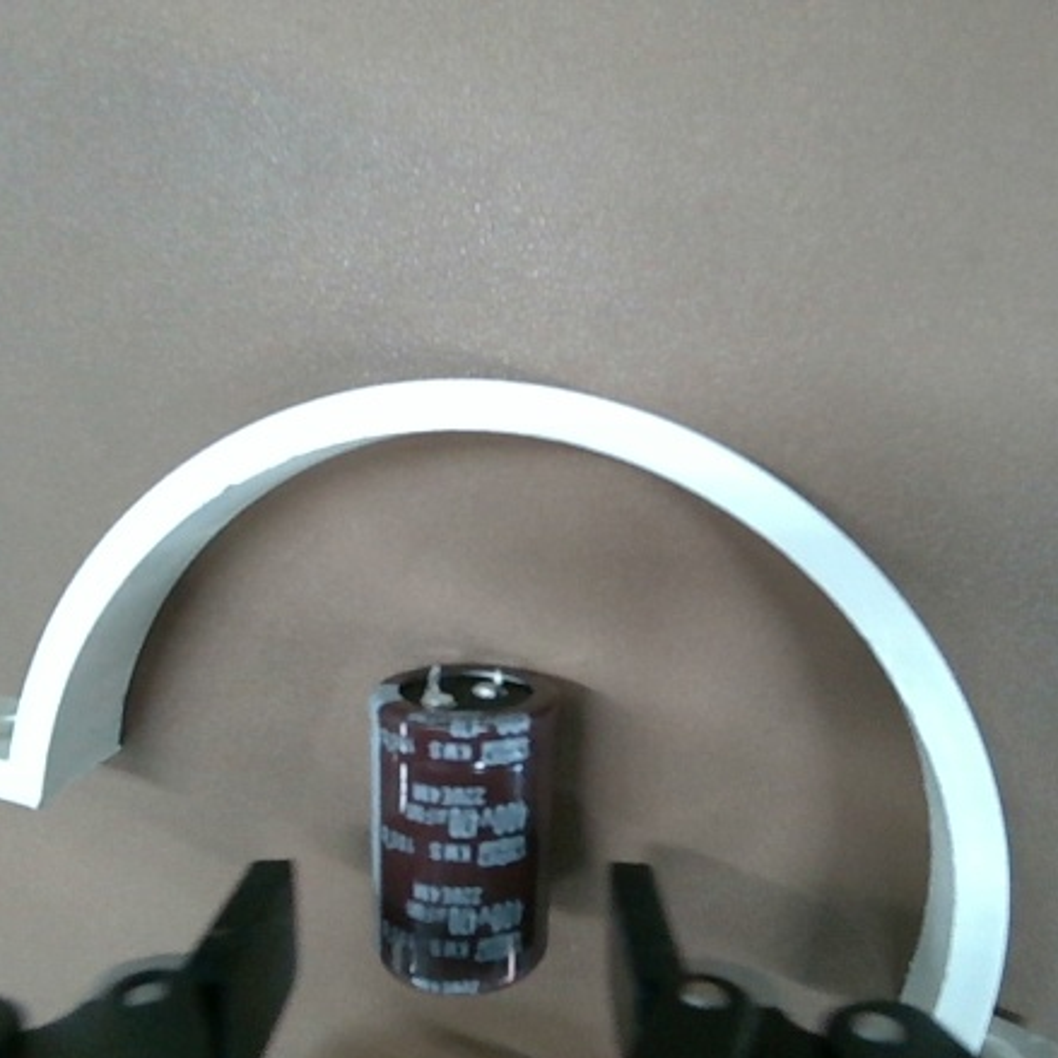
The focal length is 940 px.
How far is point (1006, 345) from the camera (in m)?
0.136
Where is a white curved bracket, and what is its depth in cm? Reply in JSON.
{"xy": [524, 422], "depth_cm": 13.2}
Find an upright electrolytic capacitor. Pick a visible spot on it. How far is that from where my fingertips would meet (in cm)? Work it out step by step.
Where the fingertips would meet: pixel (448, 941), depth ≈ 16.4 cm
Upright electrolytic capacitor: pixel (461, 827), depth ≈ 14.0 cm
Forward = object depth - fingertip depth = 14.0 - 16.4 = -2.4 cm
Right of the fingertips ≈ 0.4 cm
Down from the fingertips ≈ -2.6 cm
Total distance = sqrt(forward^2 + right^2 + down^2) = sqrt((-2.4)^2 + 0.4^2 + (-2.6)^2) = 3.6 cm
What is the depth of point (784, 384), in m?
0.143
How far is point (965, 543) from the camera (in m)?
0.143
